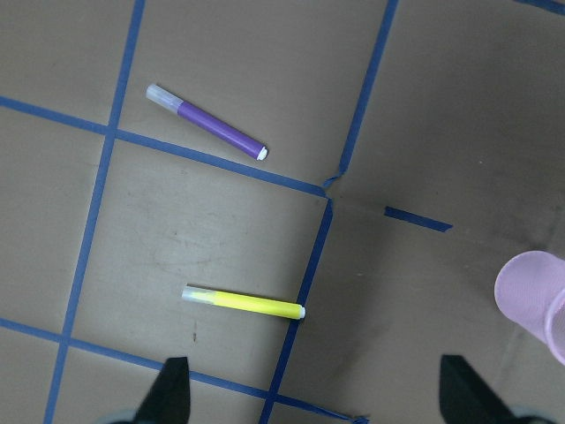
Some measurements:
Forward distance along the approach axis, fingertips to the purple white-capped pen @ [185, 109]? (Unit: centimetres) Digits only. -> 26.4
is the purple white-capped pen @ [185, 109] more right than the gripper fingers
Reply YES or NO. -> NO.
